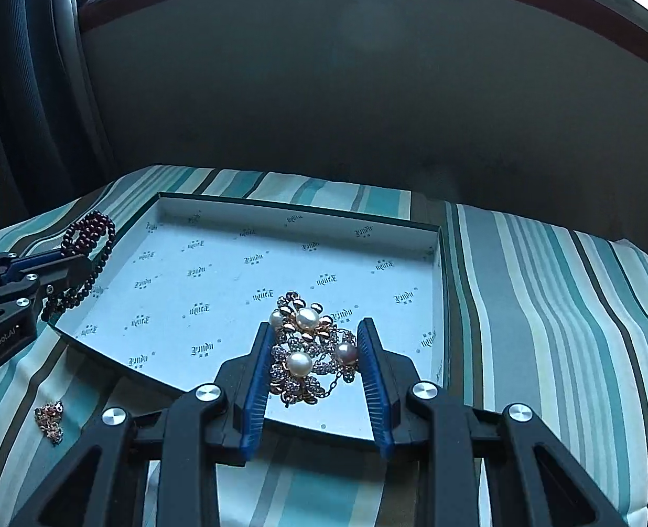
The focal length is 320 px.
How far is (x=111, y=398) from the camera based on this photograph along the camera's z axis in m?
0.207

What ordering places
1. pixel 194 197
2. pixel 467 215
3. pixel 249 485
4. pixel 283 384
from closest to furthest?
pixel 283 384 → pixel 249 485 → pixel 194 197 → pixel 467 215

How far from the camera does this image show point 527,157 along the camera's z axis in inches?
22.53

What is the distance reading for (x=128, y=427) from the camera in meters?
0.062

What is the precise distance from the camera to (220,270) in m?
0.312

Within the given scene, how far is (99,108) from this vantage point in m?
0.682

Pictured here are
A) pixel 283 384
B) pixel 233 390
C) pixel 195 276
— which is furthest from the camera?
pixel 195 276

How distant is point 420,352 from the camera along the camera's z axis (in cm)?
24.7

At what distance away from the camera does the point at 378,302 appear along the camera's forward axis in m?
0.284

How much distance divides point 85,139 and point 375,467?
3.173 ft

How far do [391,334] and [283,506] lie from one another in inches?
6.28

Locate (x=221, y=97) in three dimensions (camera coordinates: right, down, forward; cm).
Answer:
(-23.2, -37.3, 63.2)

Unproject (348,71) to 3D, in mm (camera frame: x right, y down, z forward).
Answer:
(50, -374, 547)

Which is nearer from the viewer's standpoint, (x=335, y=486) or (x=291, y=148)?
(x=335, y=486)

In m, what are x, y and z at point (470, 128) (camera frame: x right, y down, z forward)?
(0.303, -0.273, 0.569)

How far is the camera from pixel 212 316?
0.890 feet

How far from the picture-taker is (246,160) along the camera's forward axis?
29.14 inches

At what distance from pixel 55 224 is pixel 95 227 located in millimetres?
408

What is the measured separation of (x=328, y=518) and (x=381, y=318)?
168mm

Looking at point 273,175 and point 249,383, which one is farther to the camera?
point 273,175

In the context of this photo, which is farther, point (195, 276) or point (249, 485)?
point (195, 276)

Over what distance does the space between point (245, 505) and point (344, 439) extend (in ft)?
0.270

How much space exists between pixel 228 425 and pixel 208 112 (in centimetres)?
75.4
